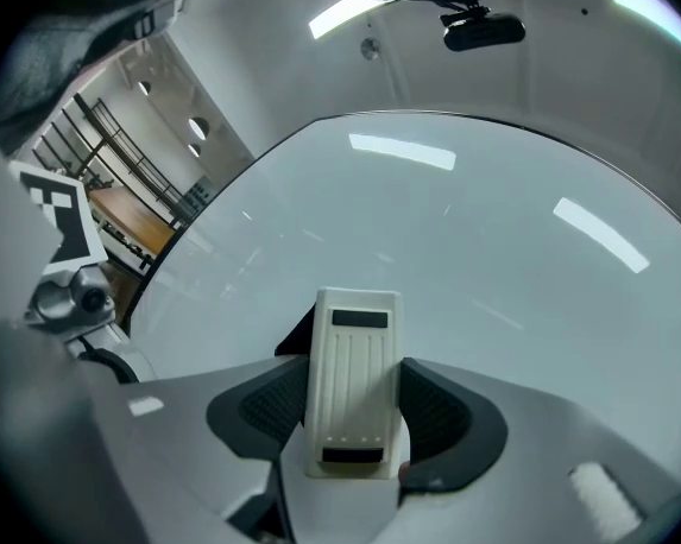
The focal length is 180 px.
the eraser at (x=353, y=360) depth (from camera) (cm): 8.5
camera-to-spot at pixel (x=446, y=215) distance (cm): 17.0
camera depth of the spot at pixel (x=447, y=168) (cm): 21.4
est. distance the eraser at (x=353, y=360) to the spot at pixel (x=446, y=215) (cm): 17.4
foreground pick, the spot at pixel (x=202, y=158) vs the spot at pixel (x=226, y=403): spot at pixel (x=226, y=403)
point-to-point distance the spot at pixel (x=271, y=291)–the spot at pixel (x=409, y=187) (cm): 21.5
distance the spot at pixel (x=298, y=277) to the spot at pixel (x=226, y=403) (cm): 14.9
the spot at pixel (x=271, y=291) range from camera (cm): 19.2
